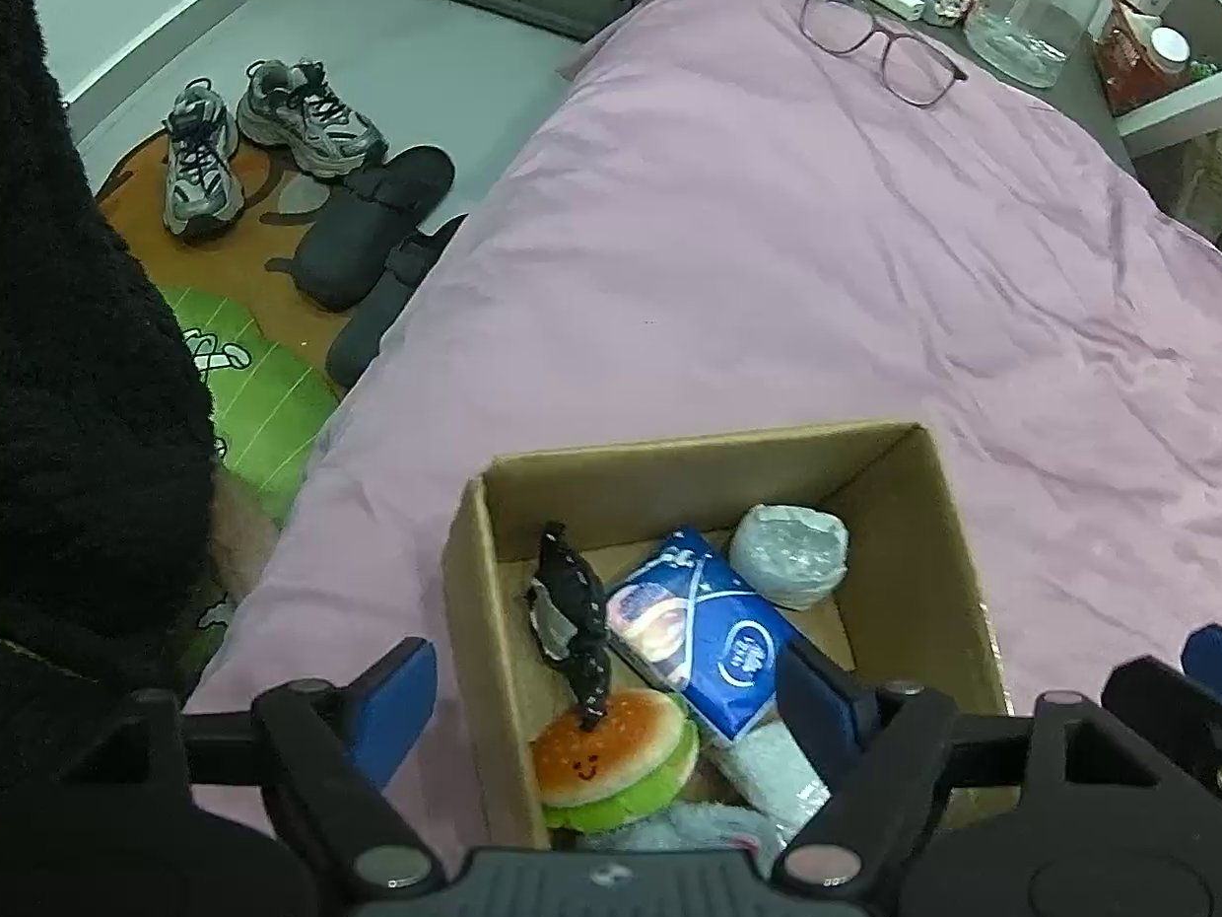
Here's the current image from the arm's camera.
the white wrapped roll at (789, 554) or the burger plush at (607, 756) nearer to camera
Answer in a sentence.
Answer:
Comparing the white wrapped roll at (789, 554) with the burger plush at (607, 756), the nearer to the camera is the burger plush.
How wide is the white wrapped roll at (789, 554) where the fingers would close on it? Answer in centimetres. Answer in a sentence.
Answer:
The white wrapped roll at (789, 554) is approximately 4.5 cm in width.
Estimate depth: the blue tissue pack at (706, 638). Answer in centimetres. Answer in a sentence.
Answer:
The blue tissue pack at (706, 638) is at a depth of 26.2 cm.
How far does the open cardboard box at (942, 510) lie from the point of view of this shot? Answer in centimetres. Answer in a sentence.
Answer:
The depth of the open cardboard box at (942, 510) is 23.0 cm.
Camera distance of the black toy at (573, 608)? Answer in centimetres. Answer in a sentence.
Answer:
From where the picture was taken, the black toy at (573, 608) is about 23.6 cm away.
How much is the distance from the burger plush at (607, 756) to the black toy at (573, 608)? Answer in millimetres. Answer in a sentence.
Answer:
The estimated distance from the black toy at (573, 608) to the burger plush at (607, 756) is 50 mm.
